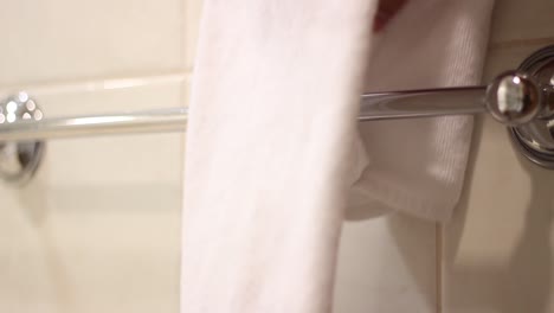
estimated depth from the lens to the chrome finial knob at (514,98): 24.1 inches
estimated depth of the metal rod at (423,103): 25.2 inches
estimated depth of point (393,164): 26.9 inches
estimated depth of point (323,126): 22.6 inches
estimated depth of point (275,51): 24.7 inches
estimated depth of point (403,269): 30.8 inches
